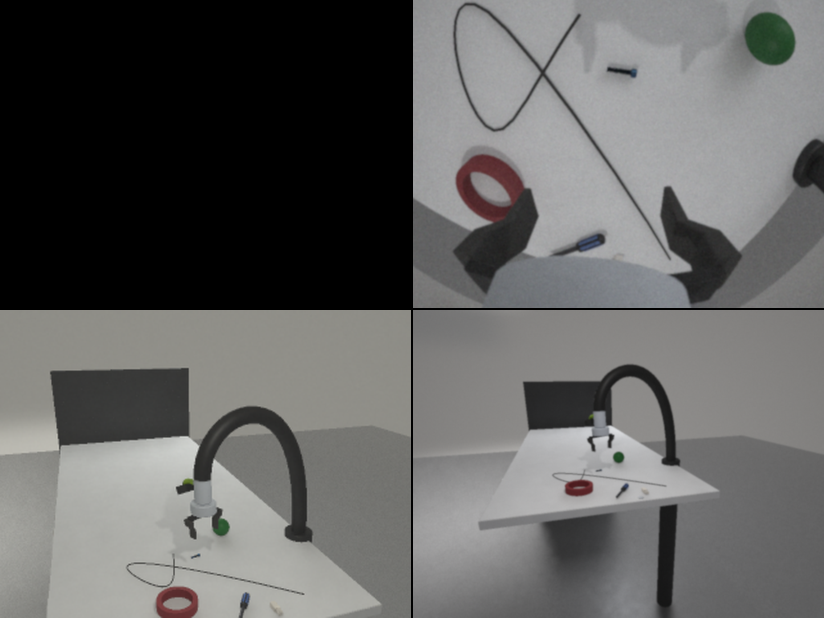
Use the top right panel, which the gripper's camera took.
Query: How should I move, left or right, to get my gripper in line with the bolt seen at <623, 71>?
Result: right
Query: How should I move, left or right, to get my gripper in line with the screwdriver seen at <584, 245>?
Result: left
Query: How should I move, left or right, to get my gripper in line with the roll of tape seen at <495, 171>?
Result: left
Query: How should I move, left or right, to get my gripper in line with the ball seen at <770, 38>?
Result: right
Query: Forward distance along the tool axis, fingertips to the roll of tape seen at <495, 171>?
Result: 9.0 cm
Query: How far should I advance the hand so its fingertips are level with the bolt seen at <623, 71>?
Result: 10.6 cm
